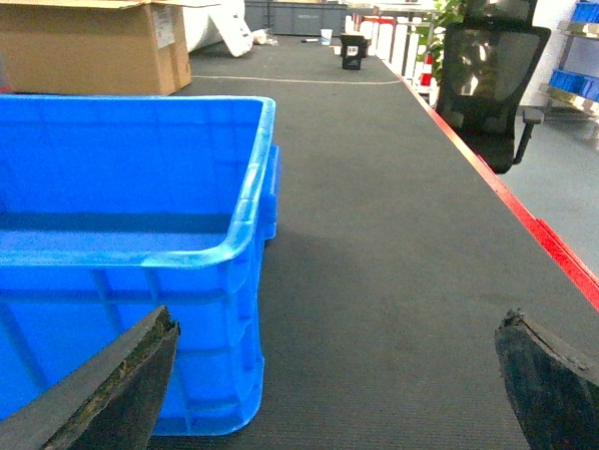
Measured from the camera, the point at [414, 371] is 34 cm away.
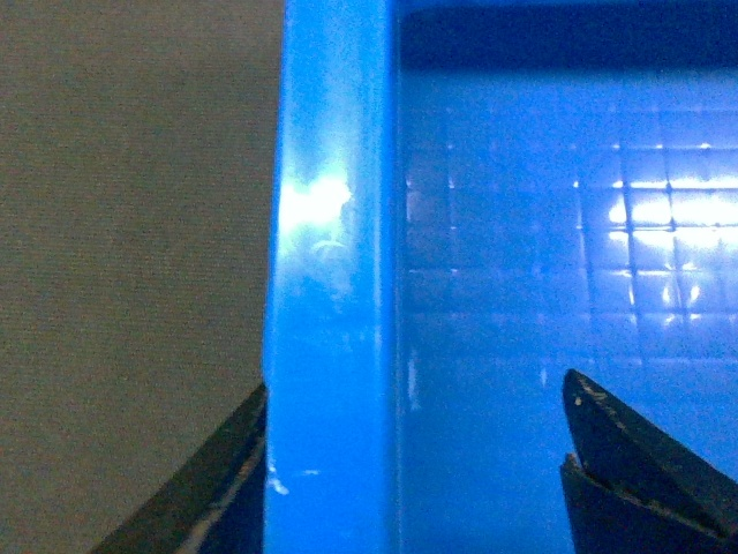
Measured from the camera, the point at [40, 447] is 21 cm away.
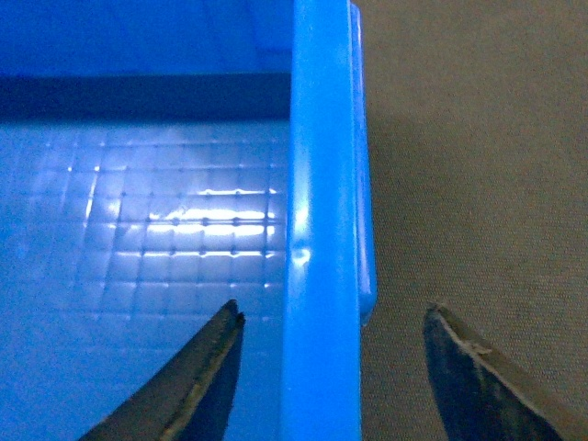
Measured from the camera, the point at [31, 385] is 22 cm away.
